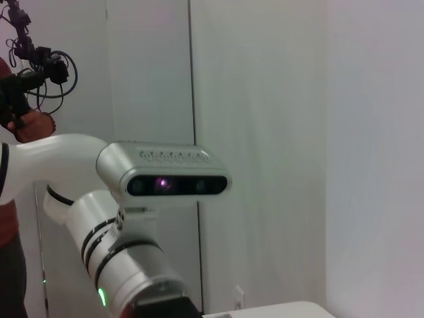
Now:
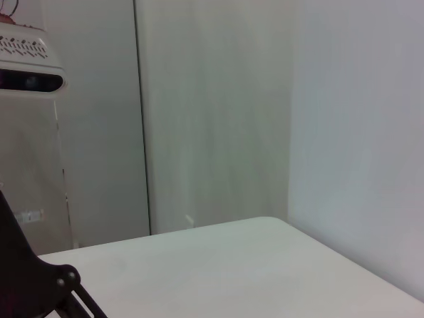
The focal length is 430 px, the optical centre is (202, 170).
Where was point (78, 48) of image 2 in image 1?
[143, 128]
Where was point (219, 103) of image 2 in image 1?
[267, 182]
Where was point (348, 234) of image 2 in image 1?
out of view
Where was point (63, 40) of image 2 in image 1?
[130, 122]
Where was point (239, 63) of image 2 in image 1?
[285, 149]
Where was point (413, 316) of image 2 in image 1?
out of view
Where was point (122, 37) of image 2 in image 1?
[182, 118]
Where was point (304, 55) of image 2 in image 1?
[336, 158]
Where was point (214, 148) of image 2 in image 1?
[263, 224]
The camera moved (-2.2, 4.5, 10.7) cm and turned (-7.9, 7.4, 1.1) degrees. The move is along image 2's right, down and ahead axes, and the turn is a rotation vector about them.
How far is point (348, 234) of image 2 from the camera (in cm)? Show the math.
Match in image 1: out of view, so can't triangulate
Estimated depth ≈ 60.5 cm
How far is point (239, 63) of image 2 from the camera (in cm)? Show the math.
Match in image 1: (285, 149)
Lens distortion: small
With the camera's turn undone = (285, 149) rotated by (7.9, -7.4, -1.1) degrees = (228, 88)
Shift in y = 88 − 63 = 25 px
Pixels from centre = 88 − 170 = -82 px
Depth = (focal length × move down − pixels from centre × move ahead) ÷ shift = (430 × 4.5 − (-82) × 10.7) ÷ 25 = (1935 − (-877.4)) ÷ 25 = 2812.4 ÷ 25 = 112.5 cm
